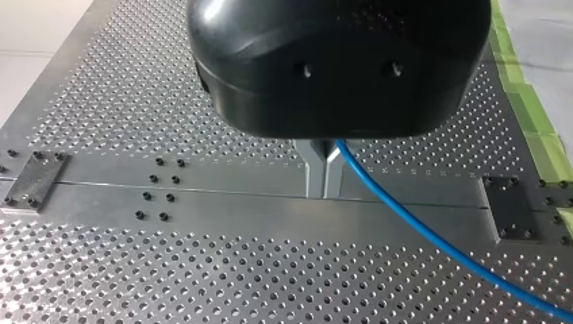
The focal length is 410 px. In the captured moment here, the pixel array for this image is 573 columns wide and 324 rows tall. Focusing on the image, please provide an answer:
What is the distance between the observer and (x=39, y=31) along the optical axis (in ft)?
5.62

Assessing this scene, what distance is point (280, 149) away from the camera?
0.60m

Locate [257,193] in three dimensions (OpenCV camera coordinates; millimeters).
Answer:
(-45, 25, 546)

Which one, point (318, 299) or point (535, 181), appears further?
point (535, 181)

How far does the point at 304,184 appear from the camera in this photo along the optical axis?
556 millimetres

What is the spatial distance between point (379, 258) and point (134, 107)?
1.441 ft

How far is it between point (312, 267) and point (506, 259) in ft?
0.75

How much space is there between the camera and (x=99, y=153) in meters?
0.59

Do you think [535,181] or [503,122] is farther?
[503,122]

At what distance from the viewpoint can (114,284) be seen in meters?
0.47

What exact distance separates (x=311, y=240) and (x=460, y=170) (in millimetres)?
240

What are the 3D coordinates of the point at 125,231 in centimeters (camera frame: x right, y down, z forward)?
(-20.5, 7.0, 50.9)

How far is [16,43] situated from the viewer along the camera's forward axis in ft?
5.76

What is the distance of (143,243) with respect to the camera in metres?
0.50

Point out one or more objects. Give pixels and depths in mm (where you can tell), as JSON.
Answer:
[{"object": "blue cable", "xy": [418, 228]}, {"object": "desk", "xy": [203, 269], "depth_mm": 475}]

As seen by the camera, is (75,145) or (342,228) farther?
(75,145)

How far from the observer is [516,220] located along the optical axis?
0.52m

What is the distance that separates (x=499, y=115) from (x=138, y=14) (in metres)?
0.70
